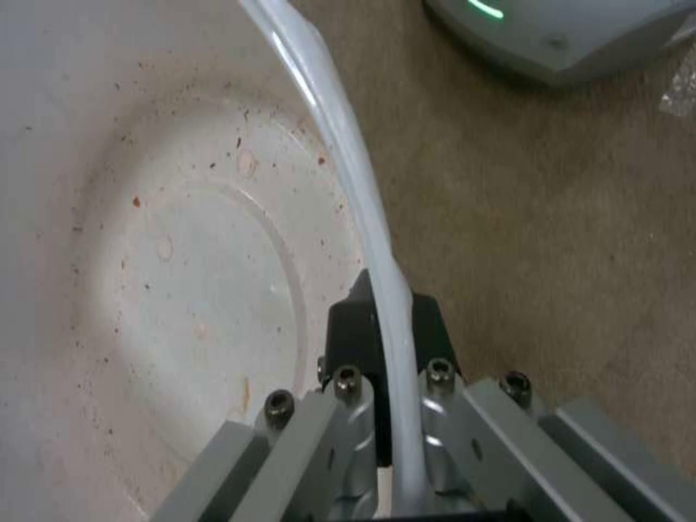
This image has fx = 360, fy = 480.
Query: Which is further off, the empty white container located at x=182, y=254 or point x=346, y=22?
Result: point x=346, y=22
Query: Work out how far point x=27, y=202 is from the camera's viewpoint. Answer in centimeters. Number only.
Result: 18
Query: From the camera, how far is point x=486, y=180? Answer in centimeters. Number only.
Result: 66
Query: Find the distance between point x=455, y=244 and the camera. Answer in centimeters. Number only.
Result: 69
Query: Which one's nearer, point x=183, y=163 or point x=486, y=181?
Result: point x=183, y=163
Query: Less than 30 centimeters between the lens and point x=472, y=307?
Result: No
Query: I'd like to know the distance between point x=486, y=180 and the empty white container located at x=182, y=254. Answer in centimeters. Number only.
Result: 59
